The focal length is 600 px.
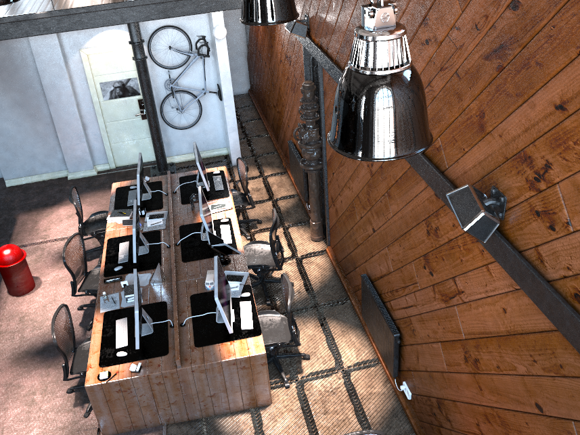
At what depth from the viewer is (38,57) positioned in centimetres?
973

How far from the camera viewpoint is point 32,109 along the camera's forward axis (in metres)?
10.3

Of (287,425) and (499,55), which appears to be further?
(287,425)

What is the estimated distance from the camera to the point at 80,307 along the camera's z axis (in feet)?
25.3

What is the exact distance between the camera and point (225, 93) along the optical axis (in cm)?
1017

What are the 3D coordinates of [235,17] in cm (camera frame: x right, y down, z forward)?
(-118, -436, 1306)

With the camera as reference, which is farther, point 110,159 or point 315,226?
point 110,159

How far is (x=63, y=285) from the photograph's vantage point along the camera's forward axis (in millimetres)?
8206

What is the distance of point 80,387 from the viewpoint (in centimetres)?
652

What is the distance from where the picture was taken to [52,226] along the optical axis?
955 cm

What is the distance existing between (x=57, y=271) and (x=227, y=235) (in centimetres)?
271

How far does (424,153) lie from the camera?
14.8ft

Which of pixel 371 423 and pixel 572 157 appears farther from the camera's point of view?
pixel 371 423

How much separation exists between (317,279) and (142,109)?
16.1 feet

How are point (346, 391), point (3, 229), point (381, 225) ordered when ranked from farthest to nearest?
point (3, 229), point (346, 391), point (381, 225)

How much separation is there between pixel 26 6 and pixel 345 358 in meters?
6.27

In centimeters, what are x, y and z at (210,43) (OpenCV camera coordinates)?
(-137, -298, 1024)

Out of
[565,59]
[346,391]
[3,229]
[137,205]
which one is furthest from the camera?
[3,229]

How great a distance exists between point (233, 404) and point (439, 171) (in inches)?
133

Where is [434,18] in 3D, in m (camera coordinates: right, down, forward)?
(0.94, -1.30, 3.94)

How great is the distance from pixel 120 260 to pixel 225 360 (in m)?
2.26

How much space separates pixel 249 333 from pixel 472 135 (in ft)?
10.8

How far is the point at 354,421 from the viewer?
237 inches
